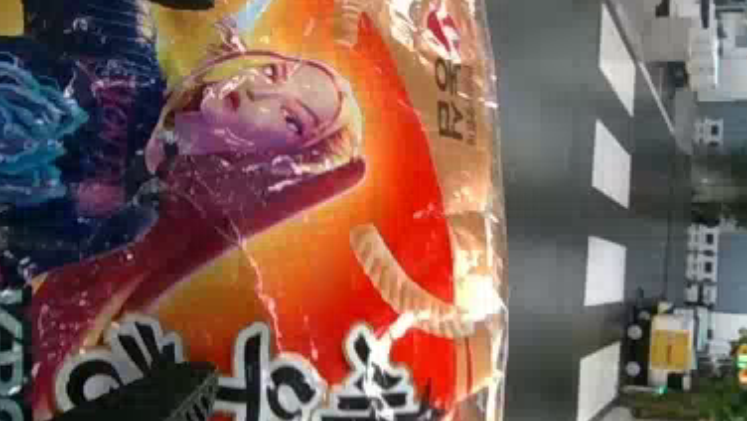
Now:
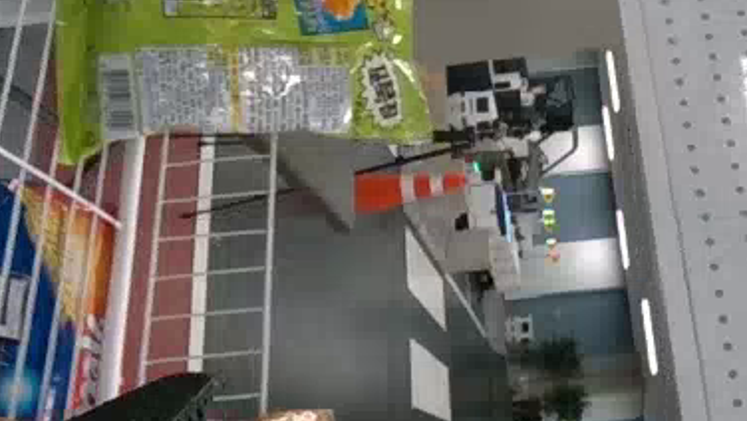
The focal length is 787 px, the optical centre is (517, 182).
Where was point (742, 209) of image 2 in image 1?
out of view
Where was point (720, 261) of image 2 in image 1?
out of view
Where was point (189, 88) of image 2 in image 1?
out of view
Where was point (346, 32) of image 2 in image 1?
out of view
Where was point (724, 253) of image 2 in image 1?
out of view
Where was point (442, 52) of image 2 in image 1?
out of view
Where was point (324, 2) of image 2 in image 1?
out of view
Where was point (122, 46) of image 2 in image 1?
out of view
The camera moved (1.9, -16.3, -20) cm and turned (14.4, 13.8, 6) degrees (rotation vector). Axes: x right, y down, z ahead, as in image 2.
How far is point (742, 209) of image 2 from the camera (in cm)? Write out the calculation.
In image 1: out of view, so can't triangulate
Depth ≈ 48.7 cm
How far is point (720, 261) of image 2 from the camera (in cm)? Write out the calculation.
In image 1: out of view, so can't triangulate
Depth ≈ 47.6 cm
